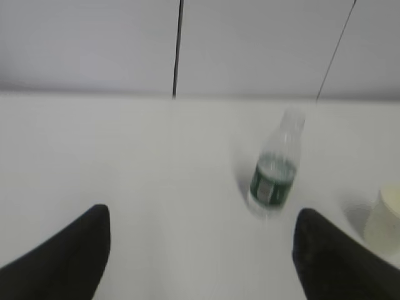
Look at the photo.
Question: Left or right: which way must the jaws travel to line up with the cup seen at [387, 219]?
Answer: right

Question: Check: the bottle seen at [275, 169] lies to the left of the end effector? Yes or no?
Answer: no

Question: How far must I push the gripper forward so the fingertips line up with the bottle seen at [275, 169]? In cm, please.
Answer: 28.0

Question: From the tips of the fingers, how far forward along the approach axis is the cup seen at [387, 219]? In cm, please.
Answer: 24.0

